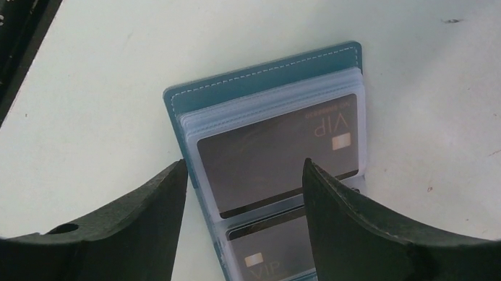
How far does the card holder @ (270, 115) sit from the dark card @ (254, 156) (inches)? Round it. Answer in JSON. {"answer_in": 1}
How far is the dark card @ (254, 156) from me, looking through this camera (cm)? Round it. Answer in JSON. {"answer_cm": 16}
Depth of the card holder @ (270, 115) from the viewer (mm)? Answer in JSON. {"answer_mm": 154}
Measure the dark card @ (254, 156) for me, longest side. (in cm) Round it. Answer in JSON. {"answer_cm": 9}
